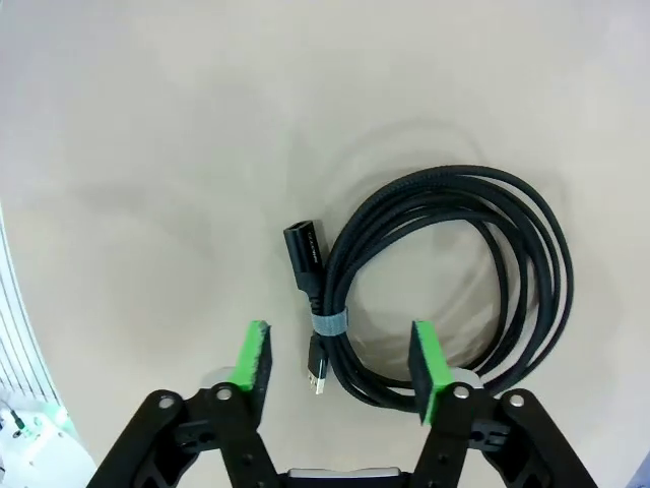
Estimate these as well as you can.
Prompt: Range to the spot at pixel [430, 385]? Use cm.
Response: 10.7 cm

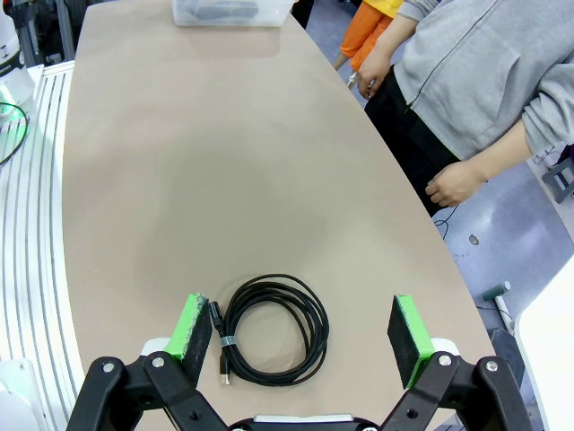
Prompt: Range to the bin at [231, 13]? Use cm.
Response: 66.9 cm

